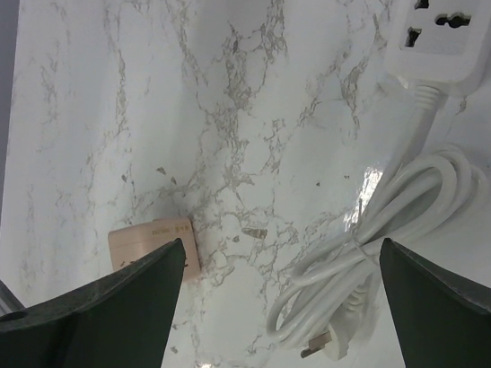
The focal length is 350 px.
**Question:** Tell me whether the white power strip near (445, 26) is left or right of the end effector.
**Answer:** Right

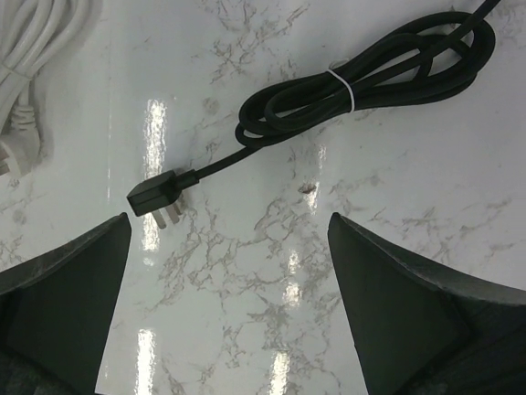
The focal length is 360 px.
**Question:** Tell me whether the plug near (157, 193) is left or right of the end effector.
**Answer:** Left

